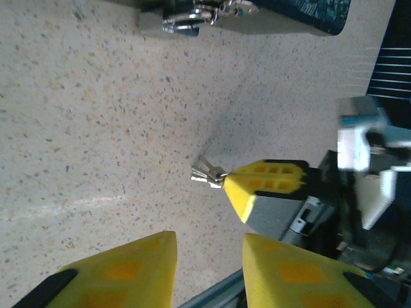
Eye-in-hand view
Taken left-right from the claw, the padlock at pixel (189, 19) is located 1.2 cm to the left.
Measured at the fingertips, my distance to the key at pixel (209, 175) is 16.9 cm.
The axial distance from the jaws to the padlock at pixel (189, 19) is 9.2 cm.
